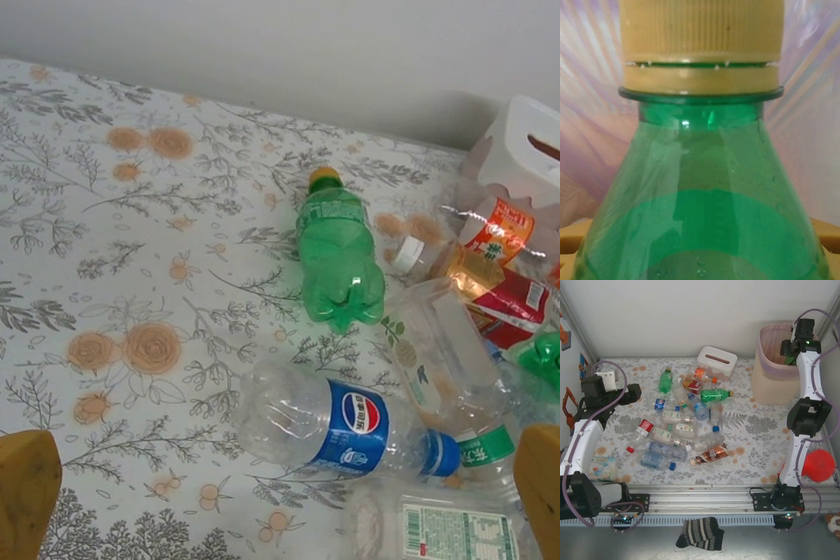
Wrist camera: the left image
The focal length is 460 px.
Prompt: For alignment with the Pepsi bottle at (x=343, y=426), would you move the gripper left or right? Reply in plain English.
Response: To bring the tool in line with the Pepsi bottle at (x=343, y=426), nudge it right.

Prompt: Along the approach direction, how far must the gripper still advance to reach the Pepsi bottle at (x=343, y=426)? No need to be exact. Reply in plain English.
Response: To be level with the Pepsi bottle at (x=343, y=426), the gripper must still advance 141 mm.

